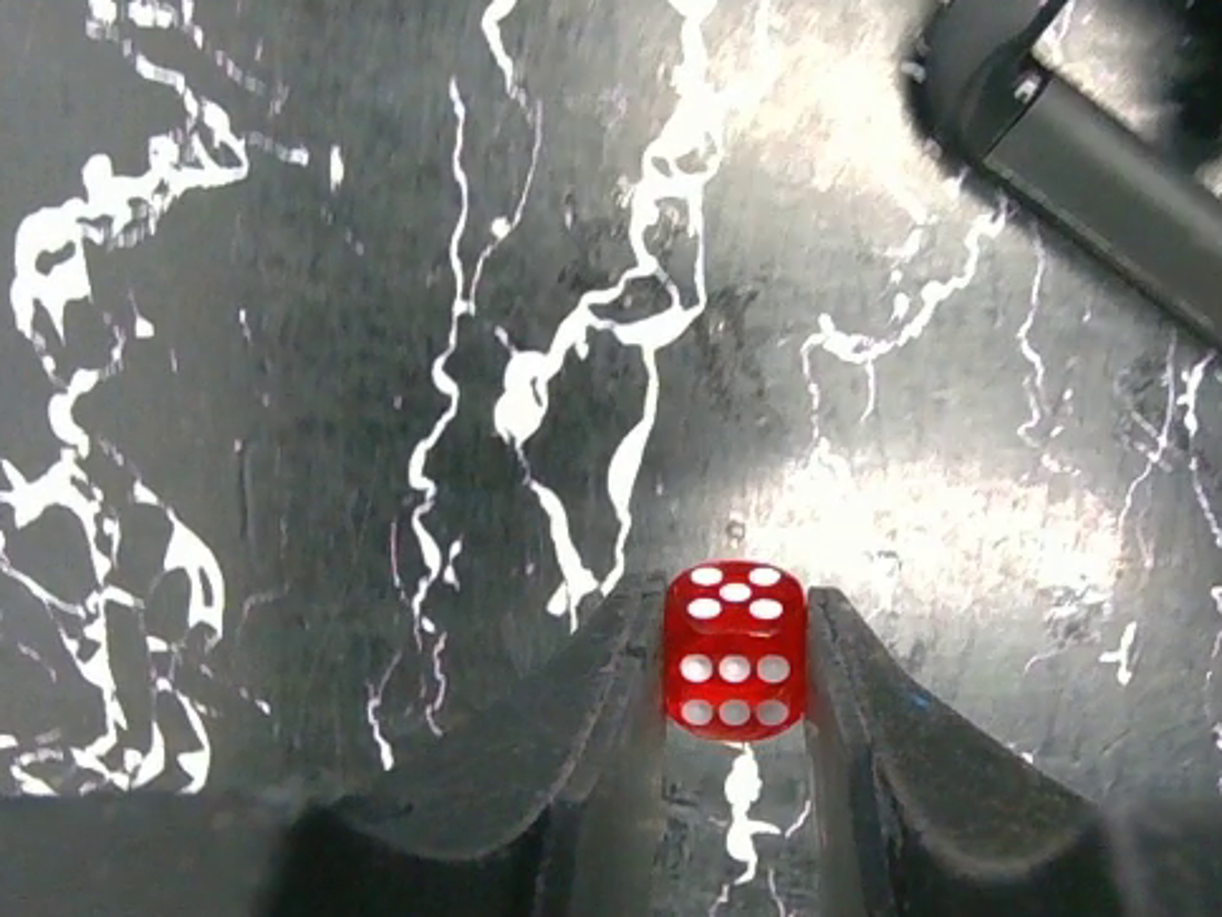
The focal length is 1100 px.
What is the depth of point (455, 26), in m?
0.232
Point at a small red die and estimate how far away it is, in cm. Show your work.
Pixel: (735, 599)
Edges: (735, 562), (735, 738)
Apparent size = 738 − 562 = 176 px
Real size ≈ 2.3 cm
Distance = focal length × real size ÷ apparent size = 1100 × 2.3 ÷ 176 = 14.4 cm
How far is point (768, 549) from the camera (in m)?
0.263
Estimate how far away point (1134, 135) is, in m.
0.229
